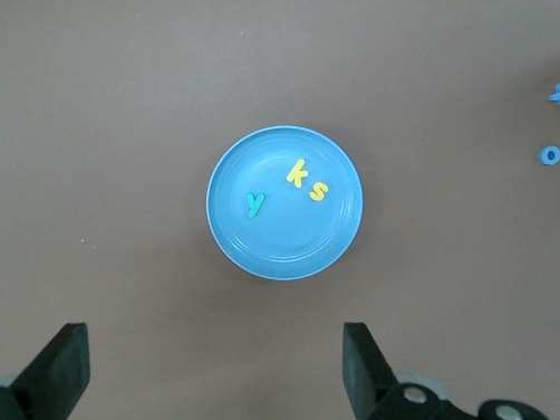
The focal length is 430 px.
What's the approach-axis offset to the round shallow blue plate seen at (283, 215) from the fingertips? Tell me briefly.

About 39.8 cm, forward only.

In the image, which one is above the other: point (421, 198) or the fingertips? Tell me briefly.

Point (421, 198) appears above the fingertips in the image.

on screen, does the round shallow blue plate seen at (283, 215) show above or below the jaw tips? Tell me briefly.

In the image, the round shallow blue plate seen at (283, 215) is above the jaw tips.

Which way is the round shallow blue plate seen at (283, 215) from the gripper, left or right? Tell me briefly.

right

